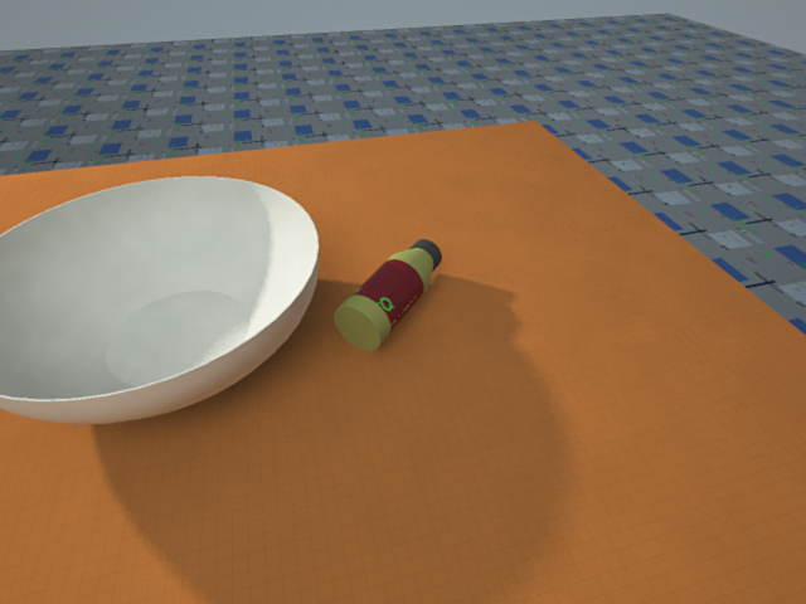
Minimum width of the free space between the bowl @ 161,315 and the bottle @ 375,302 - 2.2 centimetres
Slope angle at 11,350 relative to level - 43 deg
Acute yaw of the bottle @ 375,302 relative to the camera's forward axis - 30 deg
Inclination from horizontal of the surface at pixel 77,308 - 34 deg
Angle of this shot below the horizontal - 42 deg
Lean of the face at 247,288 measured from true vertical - 62 deg
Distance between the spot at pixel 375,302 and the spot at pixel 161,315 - 19.0 centimetres
